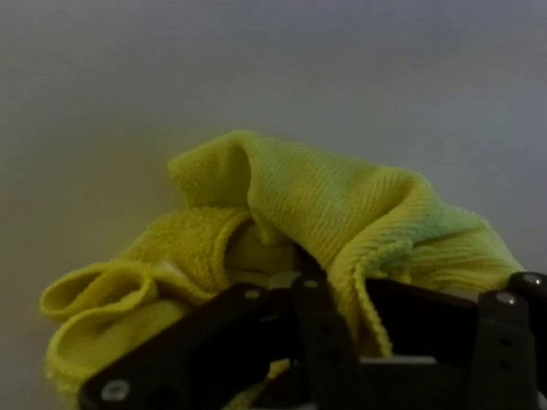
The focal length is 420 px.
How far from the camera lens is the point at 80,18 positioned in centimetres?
17.0

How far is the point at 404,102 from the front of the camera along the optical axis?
17.5cm

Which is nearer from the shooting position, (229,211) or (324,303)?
(324,303)

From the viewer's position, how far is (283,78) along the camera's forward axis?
0.17 meters

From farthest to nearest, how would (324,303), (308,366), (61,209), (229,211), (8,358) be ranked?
(8,358)
(61,209)
(229,211)
(324,303)
(308,366)

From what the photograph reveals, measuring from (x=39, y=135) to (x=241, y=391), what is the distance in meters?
0.15

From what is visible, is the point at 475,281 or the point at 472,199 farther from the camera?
the point at 472,199

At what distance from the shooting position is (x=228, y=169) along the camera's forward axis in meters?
0.17

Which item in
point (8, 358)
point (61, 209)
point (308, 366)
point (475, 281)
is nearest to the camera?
point (308, 366)

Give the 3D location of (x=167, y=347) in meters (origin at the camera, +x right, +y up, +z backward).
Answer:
(-0.025, -0.033, -0.096)

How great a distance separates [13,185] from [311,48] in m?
0.16

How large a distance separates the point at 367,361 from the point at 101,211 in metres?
0.15

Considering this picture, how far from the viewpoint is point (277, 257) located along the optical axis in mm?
170

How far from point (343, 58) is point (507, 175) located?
0.09 metres

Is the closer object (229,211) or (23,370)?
(229,211)

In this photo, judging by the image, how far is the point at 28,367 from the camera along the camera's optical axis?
0.24 m

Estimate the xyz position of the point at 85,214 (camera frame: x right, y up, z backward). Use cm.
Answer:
(-9.4, -0.5, -20.2)

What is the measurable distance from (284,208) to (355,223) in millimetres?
26

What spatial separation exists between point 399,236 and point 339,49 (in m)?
0.08

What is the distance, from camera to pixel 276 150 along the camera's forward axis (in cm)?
15.8

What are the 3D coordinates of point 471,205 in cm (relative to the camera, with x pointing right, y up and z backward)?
(8.6, 0.0, -18.8)

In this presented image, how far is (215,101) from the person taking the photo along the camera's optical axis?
7.05 inches

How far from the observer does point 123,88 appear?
0.588 feet
